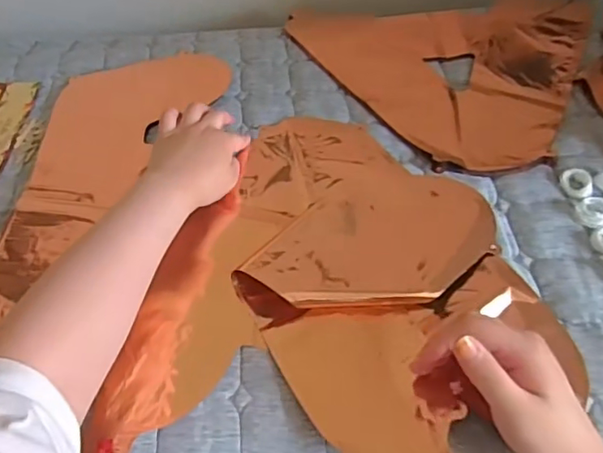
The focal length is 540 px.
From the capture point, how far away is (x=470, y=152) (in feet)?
2.02

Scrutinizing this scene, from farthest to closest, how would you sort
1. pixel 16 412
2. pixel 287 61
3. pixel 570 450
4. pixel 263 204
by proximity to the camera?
1. pixel 287 61
2. pixel 263 204
3. pixel 570 450
4. pixel 16 412

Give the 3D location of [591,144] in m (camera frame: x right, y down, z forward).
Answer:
(0.301, -0.090, 0.629)

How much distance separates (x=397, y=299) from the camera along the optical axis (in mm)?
495

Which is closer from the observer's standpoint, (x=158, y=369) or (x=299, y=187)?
(x=158, y=369)

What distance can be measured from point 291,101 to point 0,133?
0.37 meters

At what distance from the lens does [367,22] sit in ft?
2.53

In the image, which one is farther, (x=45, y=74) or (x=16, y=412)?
(x=45, y=74)

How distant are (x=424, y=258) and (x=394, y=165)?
12.9 cm

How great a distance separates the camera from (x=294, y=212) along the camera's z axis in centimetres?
57.5

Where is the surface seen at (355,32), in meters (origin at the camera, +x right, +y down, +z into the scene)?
(0.071, -0.272, 0.759)

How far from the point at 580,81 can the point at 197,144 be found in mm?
457

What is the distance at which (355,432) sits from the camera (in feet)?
1.44

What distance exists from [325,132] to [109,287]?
0.33 metres

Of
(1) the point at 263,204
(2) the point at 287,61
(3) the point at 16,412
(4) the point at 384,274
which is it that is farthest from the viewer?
(2) the point at 287,61

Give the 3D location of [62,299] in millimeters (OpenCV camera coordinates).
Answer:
(-171, 51, 372)

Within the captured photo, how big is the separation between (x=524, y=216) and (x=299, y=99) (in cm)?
28.4

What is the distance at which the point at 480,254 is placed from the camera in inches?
21.16

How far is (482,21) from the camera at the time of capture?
0.75 m

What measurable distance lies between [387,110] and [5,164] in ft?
1.52

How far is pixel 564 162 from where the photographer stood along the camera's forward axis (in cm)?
61.4

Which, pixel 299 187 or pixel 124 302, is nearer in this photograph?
pixel 124 302

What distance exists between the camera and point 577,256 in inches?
21.41
